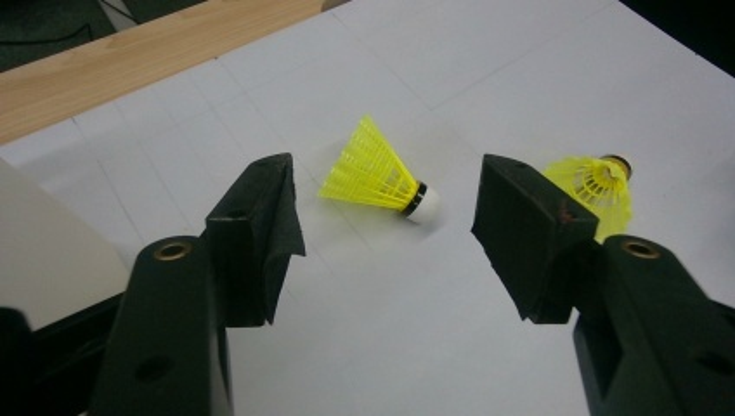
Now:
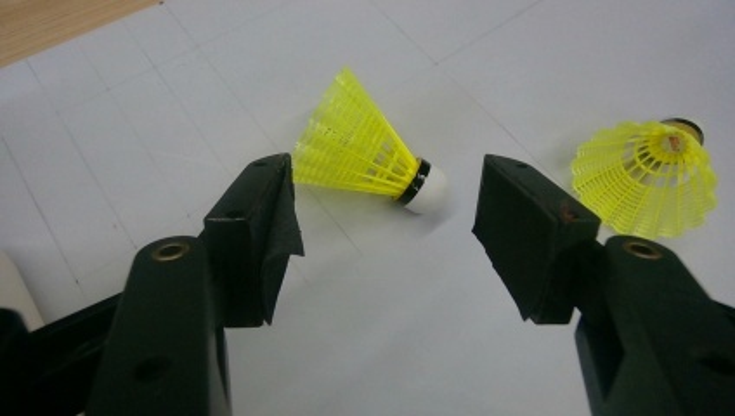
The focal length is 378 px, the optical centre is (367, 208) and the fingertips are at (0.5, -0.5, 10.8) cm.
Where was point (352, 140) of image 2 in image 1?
[371, 166]
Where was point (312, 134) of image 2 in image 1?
[343, 162]
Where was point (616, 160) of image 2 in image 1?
[568, 185]
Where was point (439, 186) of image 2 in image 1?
[433, 202]
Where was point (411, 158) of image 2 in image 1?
[413, 181]
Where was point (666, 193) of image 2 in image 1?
[605, 211]
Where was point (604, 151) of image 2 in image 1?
[558, 178]
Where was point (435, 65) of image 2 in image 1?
[430, 110]
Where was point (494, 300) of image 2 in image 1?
[485, 303]
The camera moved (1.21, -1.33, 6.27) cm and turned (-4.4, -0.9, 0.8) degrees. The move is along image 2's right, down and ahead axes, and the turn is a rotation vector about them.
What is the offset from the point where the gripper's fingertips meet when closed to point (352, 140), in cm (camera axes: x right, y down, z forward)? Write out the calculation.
Same point in image 1: (371, 166)
Lens distortion: small
Without the rotation = (371, 166) rotated by (4.4, 0.9, -0.8) degrees = (376, 136)
Disparity in x = 376 - 352 = 24 px
Pixels from centre = 376 - 367 = 9 px
Depth = (focal length × move right - pixels from centre × move ahead) / disparity = (378 × 1.21 - 9 × 6.27) / 24 = (457.38 - 56.43) / 24 = 400.95 / 24 = 16.7 cm
Right of the camera = (x - centre x) × depth / focal length = (352 - 367) × 16.7 / 378 = -0.7 cm
Down from the camera = (y - centre y) × depth / focal length = (140 - 208) × 16.7 / 378 = -3.0 cm
Offset = (right, down, depth) - fingertips = (-0.7, -3.0, 16.7) - (0.5, -0.5, 10.8) = (-1.2, -2.5, 5.9) cm
If I closed now, would that point be between the fingertips? no
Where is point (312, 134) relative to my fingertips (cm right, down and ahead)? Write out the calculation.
Same point in image 1: (343, 162)
Lens distortion: small
Without the rotation = (343, 162) rotated by (4.4, 0.9, -0.8) degrees = (348, 133)
Disparity in x = 348 - 312 = 36 px
Pixels from centre = 348 - 367 = -19 px
Depth = (focal length × move right - pixels from centre × move ahead) / disparity = (378 × 1.21 - (-19) × 6.27) / 36 = (457.38 - (-119.13)) / 36 = 576.51 / 36 = 16.0 cm
Right of the camera = (x - centre x) × depth / focal length = (312 - 367) × 16.0 / 378 = -2.3 cm
Down from the camera = (y - centre y) × depth / focal length = (134 - 208) × 16.0 / 378 = -3.1 cm
Offset = (right, down, depth) - fingertips = (-2.3, -3.1, 16.0) - (0.5, -0.5, 10.8) = (-2.8, -2.6, 5.2) cm
If I closed now, would that point be between the fingertips? no
